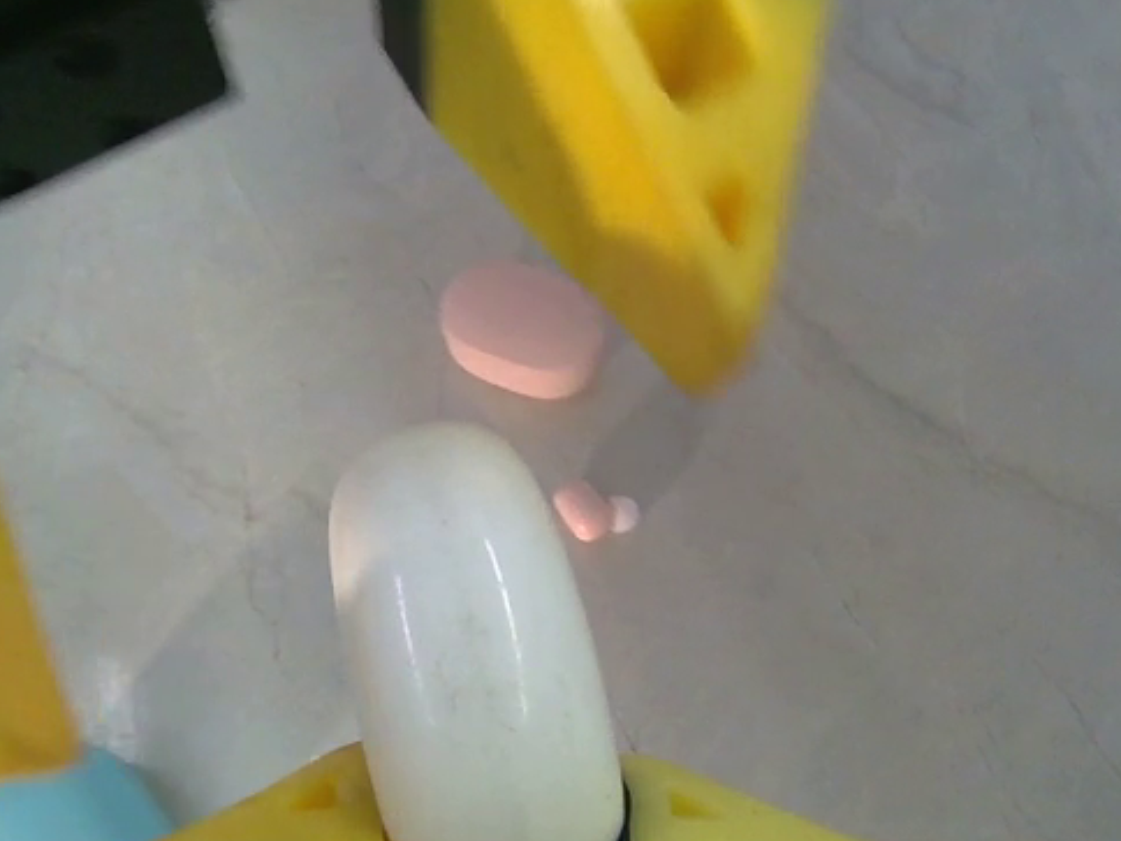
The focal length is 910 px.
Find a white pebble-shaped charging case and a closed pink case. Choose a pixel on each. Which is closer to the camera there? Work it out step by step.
White pebble-shaped charging case: at (471, 673), depth ≈ 6.6 cm
Closed pink case: at (522, 332), depth ≈ 31.1 cm
Depths: 6.6 < 31.1
Closer: white pebble-shaped charging case
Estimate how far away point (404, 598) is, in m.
0.07
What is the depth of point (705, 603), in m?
0.29
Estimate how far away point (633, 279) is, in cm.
8.6
